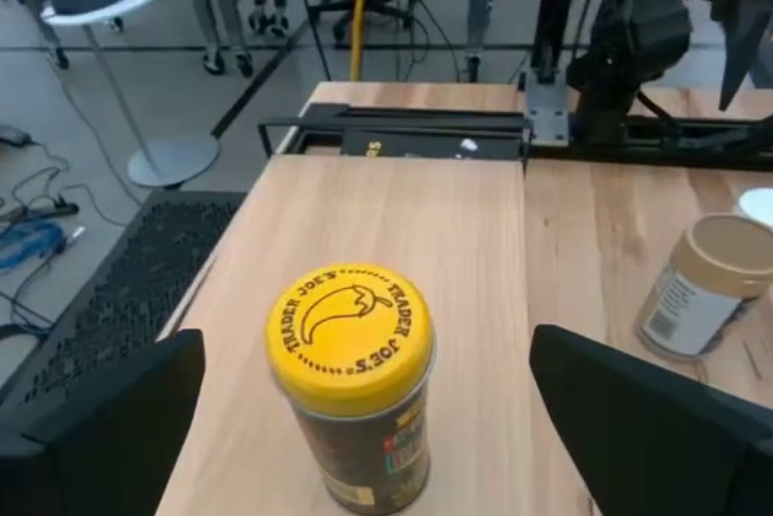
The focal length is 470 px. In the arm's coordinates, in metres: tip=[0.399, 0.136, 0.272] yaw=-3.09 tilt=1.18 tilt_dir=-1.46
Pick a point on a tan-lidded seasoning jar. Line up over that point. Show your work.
Tan-lidded seasoning jar: pixel (730, 256)
Spot straight below the gripper: (381, 397)
Gap right in the image ≈ 0.236 m
Gap up in the image ≈ 0.167 m
Image right, in the arm's axes = (cos(yaw), sin(yaw)) = (cos(-3.09), sin(-3.09)) = (-0.999, -0.052)
Image up, in the arm's axes = (-sin(yaw), cos(yaw)) = (0.052, -0.999)
Move = gap right · image right + gap up · image up = 0.236 · (-0.999, -0.052) + 0.167 · (0.052, -0.999) = (-0.227, -0.179) m
New position = tip + move = (0.399, 0.136) + (-0.227, -0.179) = (0.172, -0.043) m
Distance to move = √((-0.227)² + (-0.179)²) = 0.289 m
Lined up before moving (within 0.02 m)? 0.289 ≥ 0.02, so no
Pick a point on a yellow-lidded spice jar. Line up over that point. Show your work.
Yellow-lidded spice jar: pixel (349, 321)
Spot straight below the gripper: (381, 397)
Gap right in the image ≈ -0.007 m
Gap up in the image ≈ 0.019 m
Image right, in the arm's axes = (cos(yaw), sin(yaw)) = (cos(-3.09), sin(-3.09)) = (-0.999, -0.052)
Image up, in the arm's axes = (-sin(yaw), cos(yaw)) = (0.052, -0.999)
Move = gap right · image right + gap up · image up = -0.007 · (-0.999, -0.052) + 0.019 · (0.052, -0.999) = (0.008, -0.019) m
New position = tip + move = (0.399, 0.136) + (0.008, -0.019) = (0.407, 0.117) m
Distance to move = √(0.008² + (-0.019)²) = 0.021 m
Lined up before moving (within 0.02 m)? 0.021 ≥ 0.02, so no
